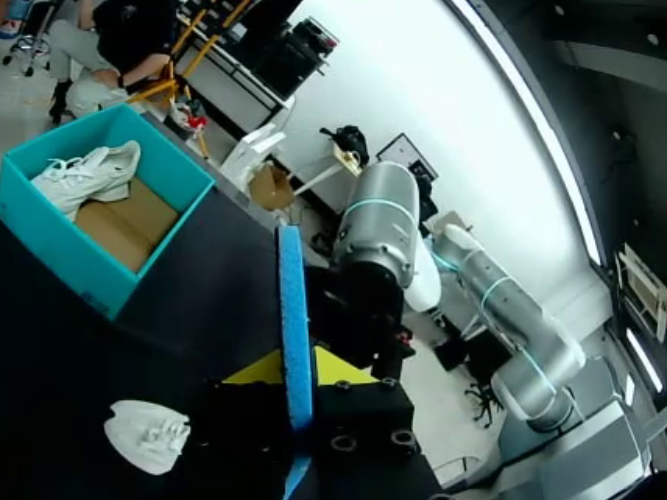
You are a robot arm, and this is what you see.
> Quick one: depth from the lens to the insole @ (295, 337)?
0.3 feet
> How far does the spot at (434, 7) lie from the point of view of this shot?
7.6 feet
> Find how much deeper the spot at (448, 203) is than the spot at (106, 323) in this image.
9.8 feet
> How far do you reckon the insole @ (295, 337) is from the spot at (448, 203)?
11.9 feet
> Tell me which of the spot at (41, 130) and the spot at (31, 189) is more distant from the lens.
The spot at (41, 130)
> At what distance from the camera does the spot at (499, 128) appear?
9.7 feet
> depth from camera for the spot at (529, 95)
7.8 feet
